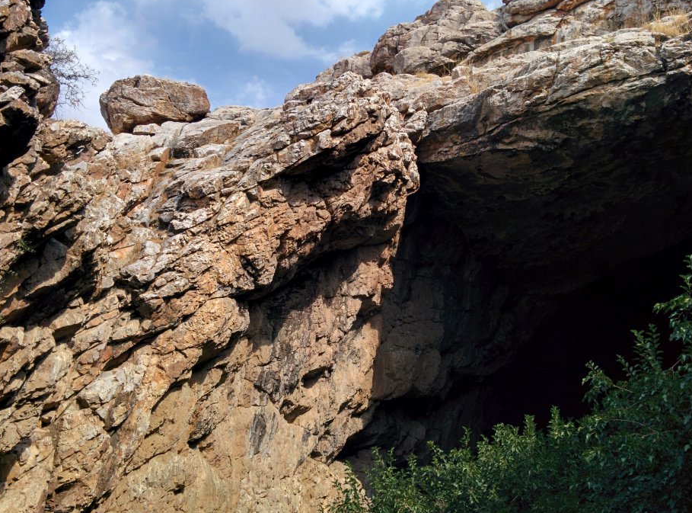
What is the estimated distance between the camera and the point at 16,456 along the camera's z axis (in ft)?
26.0

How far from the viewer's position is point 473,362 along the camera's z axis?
16074mm

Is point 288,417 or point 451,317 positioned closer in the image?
point 288,417

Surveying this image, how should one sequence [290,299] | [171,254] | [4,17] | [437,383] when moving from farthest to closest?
[437,383] → [290,299] → [171,254] → [4,17]

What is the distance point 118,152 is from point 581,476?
8.24 metres

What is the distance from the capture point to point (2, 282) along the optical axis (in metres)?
7.39

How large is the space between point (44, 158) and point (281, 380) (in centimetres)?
522

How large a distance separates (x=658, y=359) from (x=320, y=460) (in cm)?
647

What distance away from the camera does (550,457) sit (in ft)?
32.7

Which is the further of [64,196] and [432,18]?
[432,18]

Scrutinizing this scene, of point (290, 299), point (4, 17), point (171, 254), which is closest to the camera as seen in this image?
point (4, 17)

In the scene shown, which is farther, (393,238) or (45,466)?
(393,238)

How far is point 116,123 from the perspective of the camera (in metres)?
13.4

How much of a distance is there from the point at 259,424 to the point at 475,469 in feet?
11.2

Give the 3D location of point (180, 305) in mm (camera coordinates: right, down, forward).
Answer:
(-2250, 661, 9669)

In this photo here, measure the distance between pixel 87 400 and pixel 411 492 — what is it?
494cm

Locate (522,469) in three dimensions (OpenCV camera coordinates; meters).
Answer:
(2.54, 3.05, 10.11)

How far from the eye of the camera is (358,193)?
11724mm

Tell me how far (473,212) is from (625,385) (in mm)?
6594

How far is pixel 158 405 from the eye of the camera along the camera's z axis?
31.4ft

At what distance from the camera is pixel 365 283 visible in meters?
13.0

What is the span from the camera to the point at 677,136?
12119 mm

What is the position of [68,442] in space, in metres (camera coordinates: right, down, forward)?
(-3.25, 2.18, 8.35)
